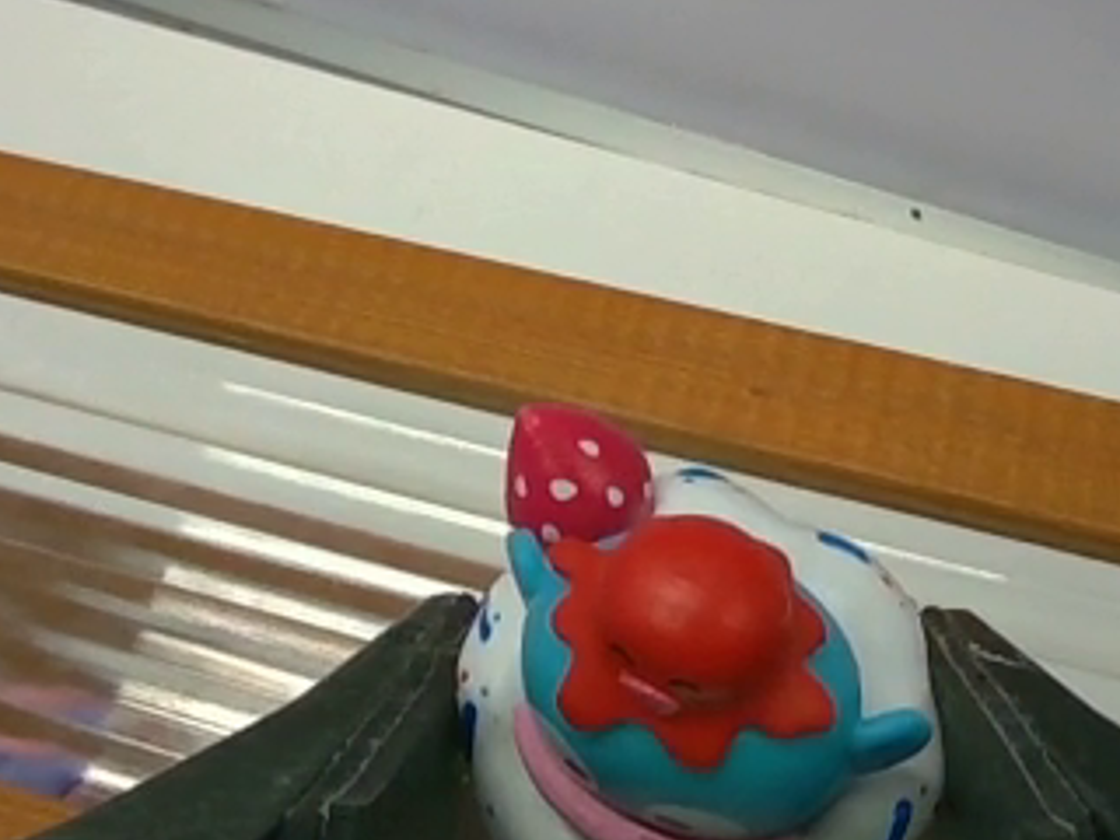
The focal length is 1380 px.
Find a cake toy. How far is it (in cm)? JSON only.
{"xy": [698, 715], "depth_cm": 9.7}
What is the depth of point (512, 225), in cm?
53.9
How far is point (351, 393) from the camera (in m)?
0.189
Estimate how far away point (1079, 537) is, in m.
0.170
